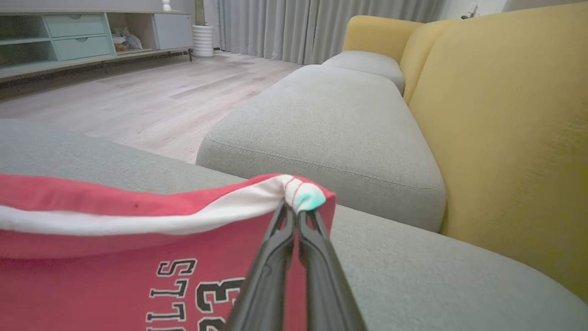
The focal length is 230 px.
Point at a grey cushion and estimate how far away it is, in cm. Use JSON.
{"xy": [325, 129], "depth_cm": 53.5}
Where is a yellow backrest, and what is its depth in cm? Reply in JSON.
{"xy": [499, 104], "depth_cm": 40.6}
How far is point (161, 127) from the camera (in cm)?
126.3
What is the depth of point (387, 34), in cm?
216.0
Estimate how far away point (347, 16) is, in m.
2.874
